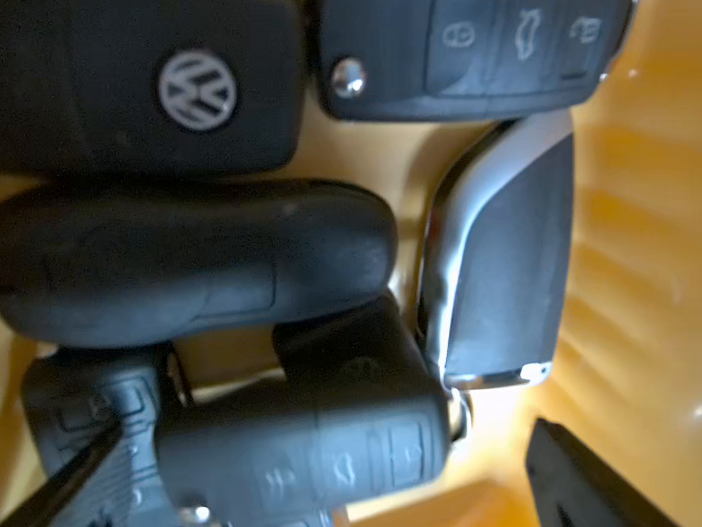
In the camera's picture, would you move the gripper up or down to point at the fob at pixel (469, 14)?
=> Up
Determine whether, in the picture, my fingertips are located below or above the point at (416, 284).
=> Below
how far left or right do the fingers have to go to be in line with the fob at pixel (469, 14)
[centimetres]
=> Right 2.5cm
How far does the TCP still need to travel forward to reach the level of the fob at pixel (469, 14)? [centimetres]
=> About 1.7cm
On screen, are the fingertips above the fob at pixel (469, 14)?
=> No
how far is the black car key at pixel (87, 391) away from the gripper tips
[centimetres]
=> About 5.3cm
